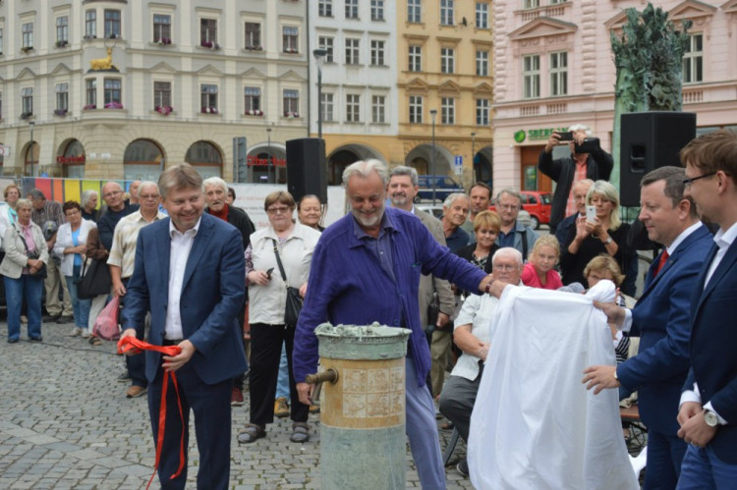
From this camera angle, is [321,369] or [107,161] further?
[107,161]

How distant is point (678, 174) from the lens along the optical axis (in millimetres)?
4539

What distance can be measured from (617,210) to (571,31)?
1369 inches

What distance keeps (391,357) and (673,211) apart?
151 centimetres

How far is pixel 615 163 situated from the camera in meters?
20.3

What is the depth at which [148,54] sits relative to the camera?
173 ft

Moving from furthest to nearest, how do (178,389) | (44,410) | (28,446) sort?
1. (44,410)
2. (28,446)
3. (178,389)

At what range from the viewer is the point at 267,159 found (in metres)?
55.8

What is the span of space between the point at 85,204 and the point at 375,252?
35.2 feet

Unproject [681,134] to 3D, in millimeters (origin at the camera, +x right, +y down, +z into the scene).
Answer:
(3244, -1151, 9891)

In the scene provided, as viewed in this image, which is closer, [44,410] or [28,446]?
[28,446]

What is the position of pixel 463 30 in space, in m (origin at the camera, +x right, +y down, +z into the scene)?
(6.24, -14.10, 62.81)

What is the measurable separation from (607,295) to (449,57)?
5863 cm

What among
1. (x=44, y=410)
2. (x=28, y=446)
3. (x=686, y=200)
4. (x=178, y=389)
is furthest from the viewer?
(x=44, y=410)

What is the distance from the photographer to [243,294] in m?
5.27

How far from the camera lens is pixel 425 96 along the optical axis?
61156 mm

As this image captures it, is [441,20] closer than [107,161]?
No

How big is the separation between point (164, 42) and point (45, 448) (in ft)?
158

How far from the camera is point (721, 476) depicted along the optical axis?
3.39 m

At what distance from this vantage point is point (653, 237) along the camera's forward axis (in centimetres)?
463

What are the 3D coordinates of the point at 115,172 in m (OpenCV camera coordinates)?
(-13.64, -3.92, 51.44)

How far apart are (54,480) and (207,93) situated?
1946 inches

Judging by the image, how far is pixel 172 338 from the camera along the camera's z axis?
17.4 ft
